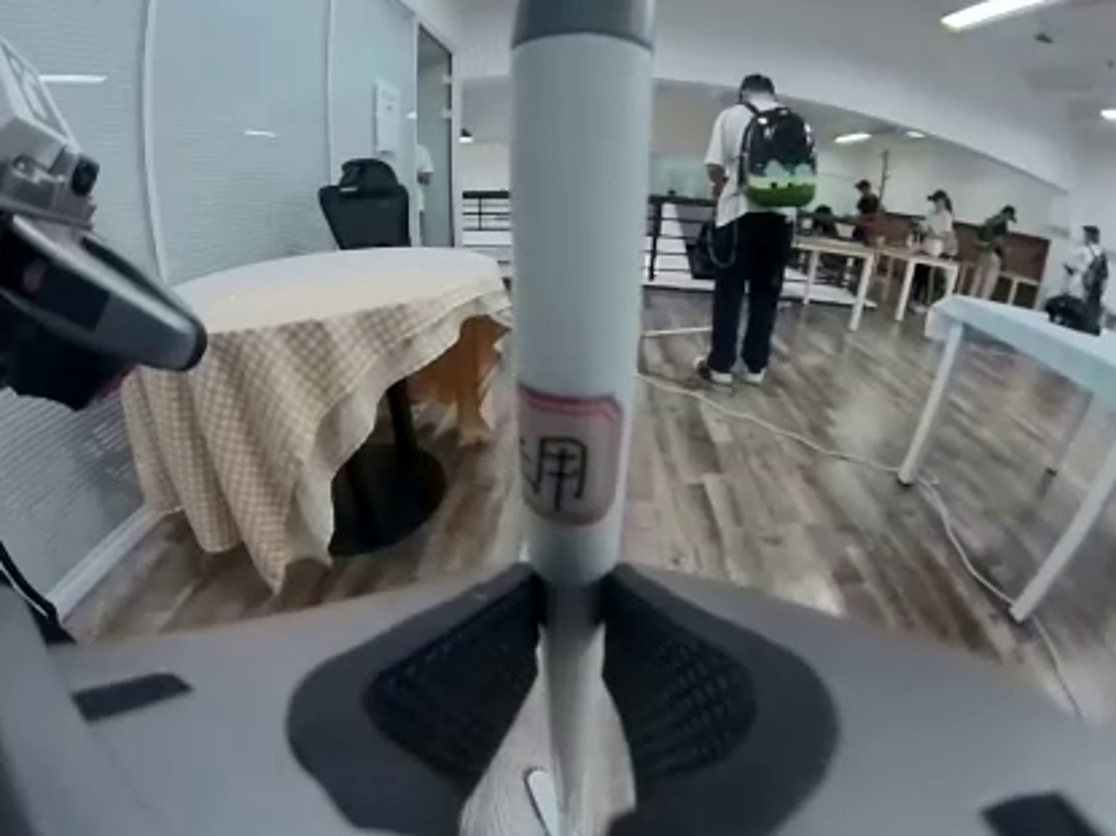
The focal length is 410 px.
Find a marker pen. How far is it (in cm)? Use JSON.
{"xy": [582, 202], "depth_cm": 6.6}
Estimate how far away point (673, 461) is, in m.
1.522
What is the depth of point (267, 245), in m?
1.543
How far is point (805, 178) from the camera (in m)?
1.609
